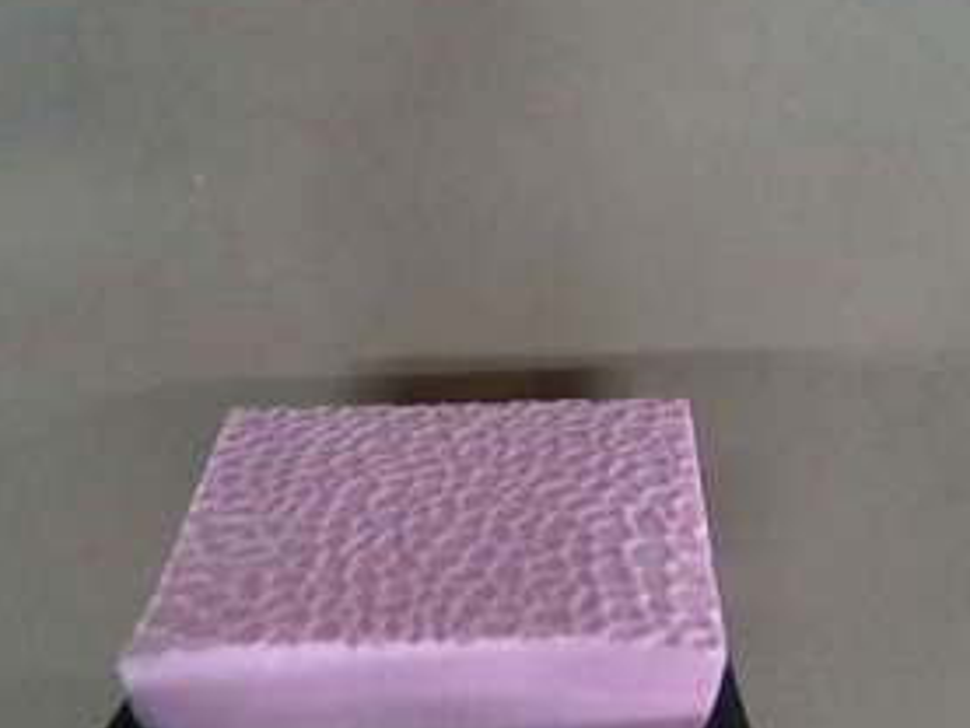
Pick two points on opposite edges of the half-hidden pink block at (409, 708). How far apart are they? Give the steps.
Physical size ~ 5.4 cm
Endpoints: (134, 708), (709, 708)
Apparent size = 709 - 134 = 575 px
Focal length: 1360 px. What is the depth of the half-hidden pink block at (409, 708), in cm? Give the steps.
Depth = focal length * physical size / apparent size = 1360 * 5.4 / 575 = 12.8 cm
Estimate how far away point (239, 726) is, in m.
0.125
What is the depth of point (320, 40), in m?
0.191
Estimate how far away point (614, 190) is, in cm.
19.5
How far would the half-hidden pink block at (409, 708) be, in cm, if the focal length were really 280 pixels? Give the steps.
Depth = focal length * physical size / apparent size = 280 * 5.4 / 575 = 2.6 cm
